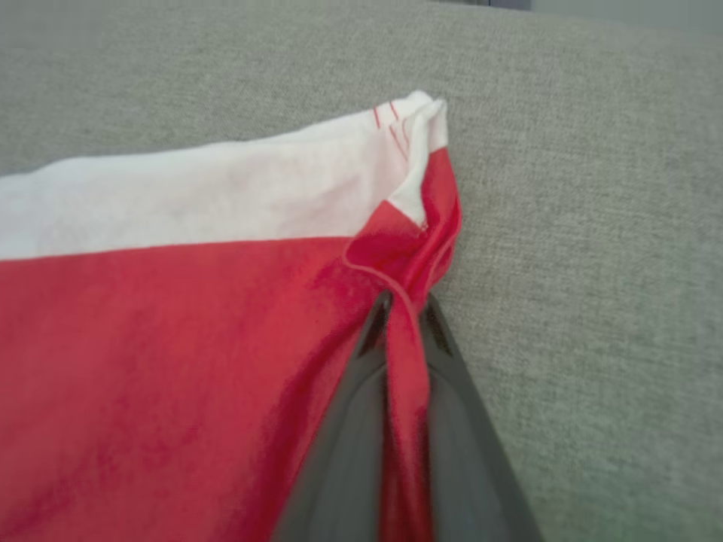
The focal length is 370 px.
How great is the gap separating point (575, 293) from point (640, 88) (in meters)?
0.08

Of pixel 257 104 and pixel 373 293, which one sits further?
pixel 257 104

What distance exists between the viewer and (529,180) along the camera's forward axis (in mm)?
104

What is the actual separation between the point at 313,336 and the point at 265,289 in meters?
0.02

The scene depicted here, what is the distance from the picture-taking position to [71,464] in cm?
8.6

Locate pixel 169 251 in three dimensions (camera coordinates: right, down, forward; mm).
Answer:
(-53, -6, 107)

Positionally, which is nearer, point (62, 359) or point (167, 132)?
point (62, 359)

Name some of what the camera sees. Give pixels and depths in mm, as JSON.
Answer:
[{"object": "garment", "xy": [134, 362], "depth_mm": 95}]

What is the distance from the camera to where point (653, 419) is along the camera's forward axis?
0.08 meters

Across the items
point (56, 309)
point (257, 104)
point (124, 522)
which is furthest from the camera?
point (257, 104)

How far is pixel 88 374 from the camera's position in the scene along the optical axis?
0.10 m

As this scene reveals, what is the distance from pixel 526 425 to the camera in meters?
0.08

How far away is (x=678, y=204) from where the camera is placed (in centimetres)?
9.4

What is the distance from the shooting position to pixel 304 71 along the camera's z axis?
136 millimetres

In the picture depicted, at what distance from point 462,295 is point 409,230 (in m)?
0.02

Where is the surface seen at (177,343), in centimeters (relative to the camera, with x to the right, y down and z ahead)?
(-4.5, 1.8, 9.6)

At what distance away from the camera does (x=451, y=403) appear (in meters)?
0.07

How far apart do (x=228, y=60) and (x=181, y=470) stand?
140 millimetres
